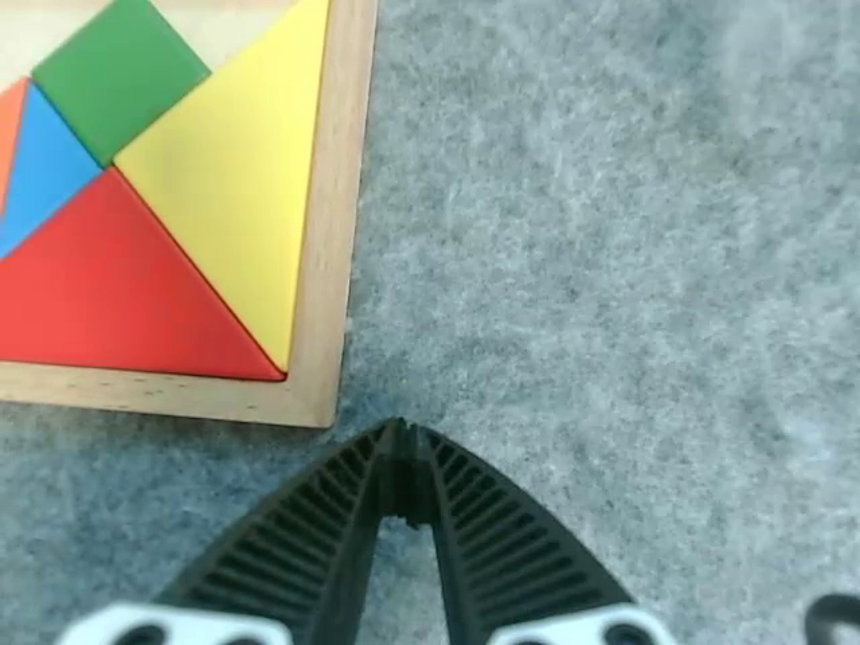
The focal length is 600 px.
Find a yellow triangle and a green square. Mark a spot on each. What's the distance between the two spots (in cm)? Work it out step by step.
Yellow triangle: pixel (243, 176), depth ≈ 14.1 cm
Green square: pixel (118, 74), depth ≈ 14.8 cm
Offset across the image ≈ 4.2 cm
Depth offset = 14.8 - 14.1 = 0.7 cm
Straight-line distance = √(offset across the image² + depth offset²) = √(4.2² + 0.7²) = 4.3 cm
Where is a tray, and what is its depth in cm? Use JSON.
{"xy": [337, 269], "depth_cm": 14.2}
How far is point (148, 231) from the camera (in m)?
0.141
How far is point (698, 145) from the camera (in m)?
0.142
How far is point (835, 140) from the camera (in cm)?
13.9
